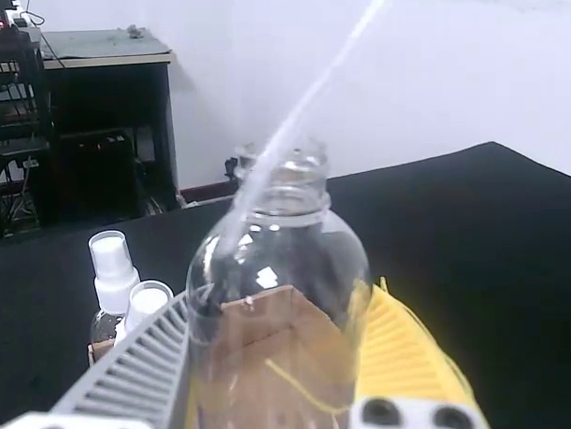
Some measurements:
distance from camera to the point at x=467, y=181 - 0.69 m
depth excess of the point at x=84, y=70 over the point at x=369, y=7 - 0.67 m
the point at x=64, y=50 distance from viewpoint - 1.70 m
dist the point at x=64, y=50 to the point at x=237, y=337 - 1.96 m
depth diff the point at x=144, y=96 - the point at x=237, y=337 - 1.79 m
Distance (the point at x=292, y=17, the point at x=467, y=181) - 0.88 m
